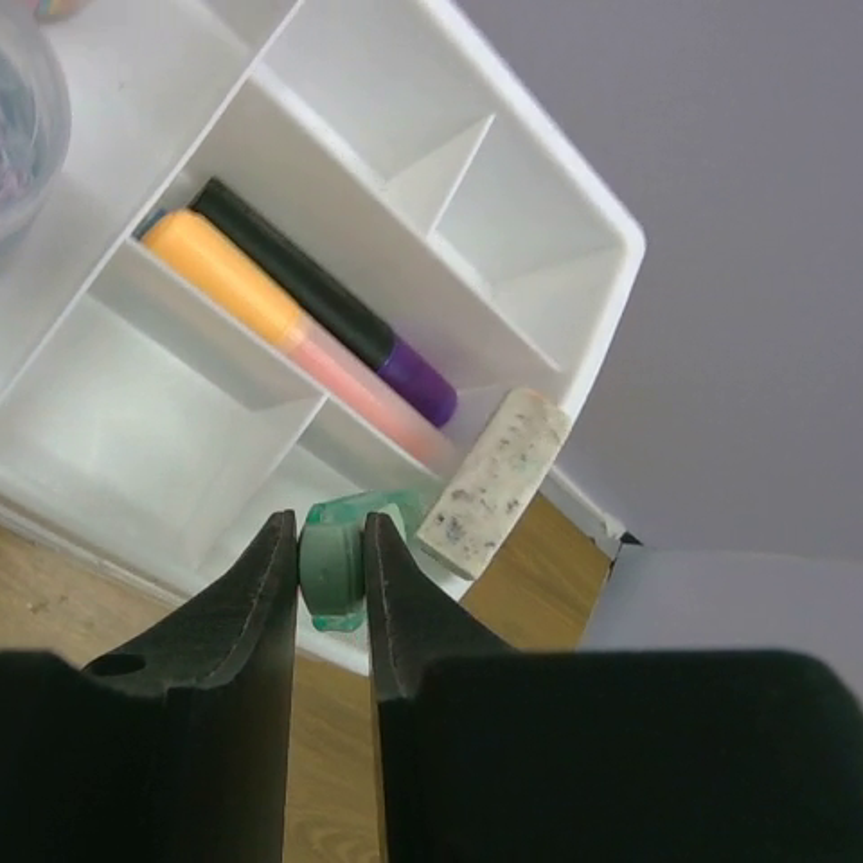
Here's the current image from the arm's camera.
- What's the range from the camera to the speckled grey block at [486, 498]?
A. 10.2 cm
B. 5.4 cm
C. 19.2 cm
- C
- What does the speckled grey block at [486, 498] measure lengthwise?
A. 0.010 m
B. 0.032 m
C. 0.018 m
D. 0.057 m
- D
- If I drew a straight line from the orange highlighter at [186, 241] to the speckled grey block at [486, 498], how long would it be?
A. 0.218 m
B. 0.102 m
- B
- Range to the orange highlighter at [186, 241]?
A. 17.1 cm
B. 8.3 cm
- A
